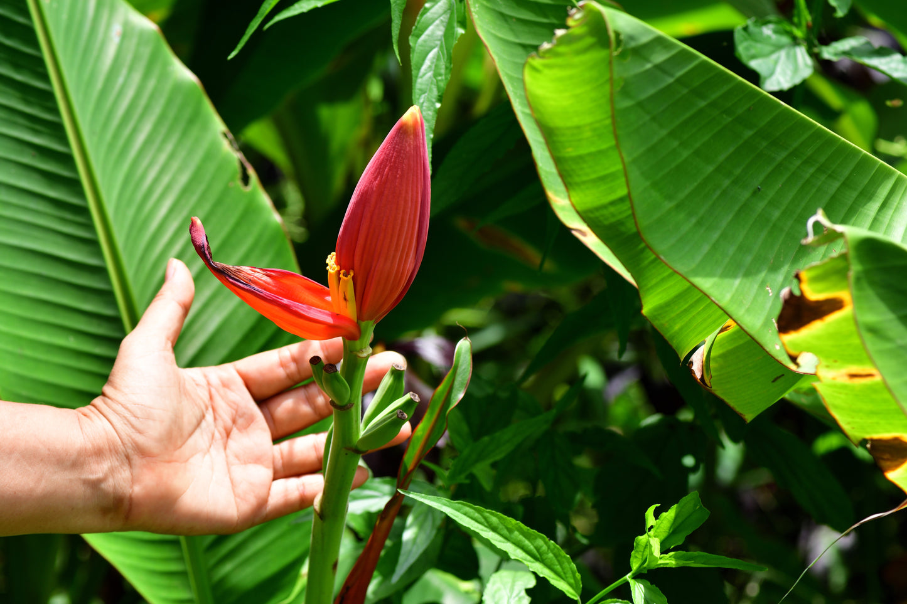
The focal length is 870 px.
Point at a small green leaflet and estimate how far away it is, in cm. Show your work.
Pixel: (513, 541)
Endpoints: (400, 490), (581, 585)
Span in pixels = sqrt((581 - 400)^2 + (585 - 490)^2) = 204 px
Real span ≈ 10.3 cm
Depth = focal length * real span / span in pixels = 870 * 10.3 / 204 = 43.9 cm
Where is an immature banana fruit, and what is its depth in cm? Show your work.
Pixel: (387, 423)
Endpoints: (359, 450), (417, 396)
Span in pixels = sqrt((417 - 359)^2 + (450 - 396)^2) = 79 px
Real span ≈ 4.1 cm
Depth = focal length * real span / span in pixels = 870 * 4.1 / 79 = 45.2 cm
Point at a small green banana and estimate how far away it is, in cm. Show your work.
Pixel: (386, 392)
Endpoints: (363, 430), (405, 364)
Span in pixels = sqrt((405 - 363)^2 + (430 - 364)^2) = 78 px
Real span ≈ 4.3 cm
Depth = focal length * real span / span in pixels = 870 * 4.3 / 78 = 48.0 cm
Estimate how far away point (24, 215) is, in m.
0.689
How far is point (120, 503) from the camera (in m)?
0.557
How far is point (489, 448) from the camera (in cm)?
52.8
